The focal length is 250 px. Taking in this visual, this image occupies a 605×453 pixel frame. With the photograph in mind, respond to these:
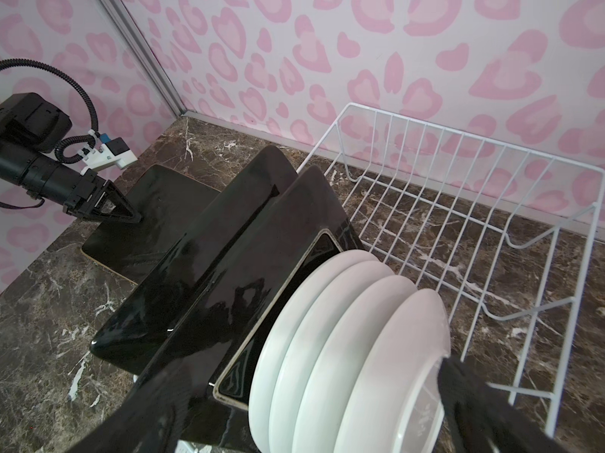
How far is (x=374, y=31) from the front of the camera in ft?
1.116

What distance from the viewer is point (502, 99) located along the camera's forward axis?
31.8 cm

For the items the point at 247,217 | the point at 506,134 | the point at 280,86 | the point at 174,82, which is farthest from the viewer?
the point at 174,82

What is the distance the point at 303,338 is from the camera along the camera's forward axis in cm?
18.5

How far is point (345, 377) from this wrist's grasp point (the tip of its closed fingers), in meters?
0.092

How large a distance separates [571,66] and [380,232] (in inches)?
11.00

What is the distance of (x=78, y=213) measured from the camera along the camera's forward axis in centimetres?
41.9

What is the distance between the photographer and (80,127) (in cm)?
58.9

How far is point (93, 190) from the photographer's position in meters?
0.421

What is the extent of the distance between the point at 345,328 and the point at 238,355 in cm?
7.8

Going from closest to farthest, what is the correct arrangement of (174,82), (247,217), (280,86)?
(247,217), (280,86), (174,82)

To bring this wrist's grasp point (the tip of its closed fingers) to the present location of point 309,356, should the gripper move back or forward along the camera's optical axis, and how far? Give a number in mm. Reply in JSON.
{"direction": "forward", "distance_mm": 87}

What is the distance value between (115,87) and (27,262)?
0.421 metres

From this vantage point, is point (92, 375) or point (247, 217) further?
point (92, 375)

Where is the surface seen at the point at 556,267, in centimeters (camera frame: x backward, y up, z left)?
(-33.9, -5.3, -35.6)

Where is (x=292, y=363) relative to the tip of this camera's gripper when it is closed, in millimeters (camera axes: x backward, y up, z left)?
(-86, -40, 12)

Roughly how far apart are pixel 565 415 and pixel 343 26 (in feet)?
1.714

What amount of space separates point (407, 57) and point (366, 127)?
0.130 metres

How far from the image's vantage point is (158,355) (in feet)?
0.527

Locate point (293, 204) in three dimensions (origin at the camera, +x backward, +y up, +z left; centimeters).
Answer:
(-20.3, 1.6, 0.6)

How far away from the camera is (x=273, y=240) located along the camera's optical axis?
0.194 metres

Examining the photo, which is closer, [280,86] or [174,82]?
[280,86]

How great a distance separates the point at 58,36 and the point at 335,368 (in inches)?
29.32

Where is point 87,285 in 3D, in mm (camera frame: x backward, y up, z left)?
(-481, -102, 394)

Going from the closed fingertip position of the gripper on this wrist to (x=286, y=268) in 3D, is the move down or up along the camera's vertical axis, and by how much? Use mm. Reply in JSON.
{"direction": "up", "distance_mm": 21}

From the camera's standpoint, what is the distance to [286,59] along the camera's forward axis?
0.444 metres

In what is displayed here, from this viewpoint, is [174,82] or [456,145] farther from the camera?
[174,82]
